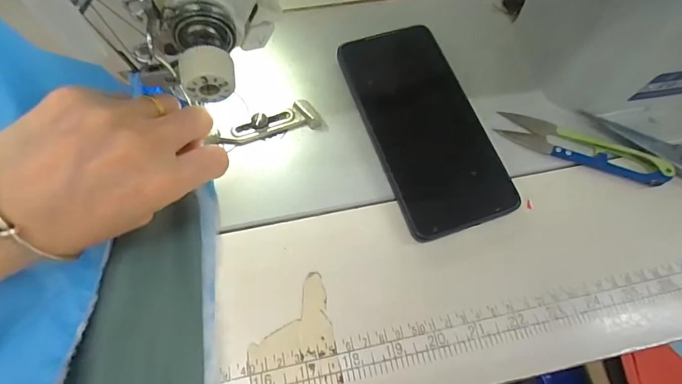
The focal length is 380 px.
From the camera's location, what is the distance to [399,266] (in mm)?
244

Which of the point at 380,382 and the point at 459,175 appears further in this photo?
the point at 459,175

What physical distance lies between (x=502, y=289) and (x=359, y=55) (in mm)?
194

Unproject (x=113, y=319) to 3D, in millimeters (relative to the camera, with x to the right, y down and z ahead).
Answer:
(-125, 70, 209)

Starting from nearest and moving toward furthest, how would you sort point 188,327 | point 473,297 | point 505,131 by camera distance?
1. point 188,327
2. point 473,297
3. point 505,131

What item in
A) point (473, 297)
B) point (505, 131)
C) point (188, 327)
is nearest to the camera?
point (188, 327)

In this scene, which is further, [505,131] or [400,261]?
[505,131]

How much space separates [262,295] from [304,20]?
0.223 m

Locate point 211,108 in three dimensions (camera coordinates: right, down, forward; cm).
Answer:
(-9.2, -5.9, 26.8)

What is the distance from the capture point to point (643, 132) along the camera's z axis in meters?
0.280

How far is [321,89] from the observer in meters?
0.297

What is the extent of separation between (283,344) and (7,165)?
0.163 metres

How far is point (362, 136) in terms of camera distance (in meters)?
0.277

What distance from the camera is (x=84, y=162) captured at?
0.570ft

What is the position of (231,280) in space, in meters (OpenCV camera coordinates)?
(-0.068, 0.055, 0.238)

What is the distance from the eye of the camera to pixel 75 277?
0.696ft

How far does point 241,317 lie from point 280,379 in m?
0.042

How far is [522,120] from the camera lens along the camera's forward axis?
28.4cm

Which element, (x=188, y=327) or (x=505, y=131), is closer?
(x=188, y=327)

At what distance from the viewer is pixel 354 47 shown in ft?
0.958

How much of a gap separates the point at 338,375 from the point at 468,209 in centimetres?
13.2

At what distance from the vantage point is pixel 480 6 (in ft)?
1.048

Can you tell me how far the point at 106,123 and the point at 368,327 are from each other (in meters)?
0.179
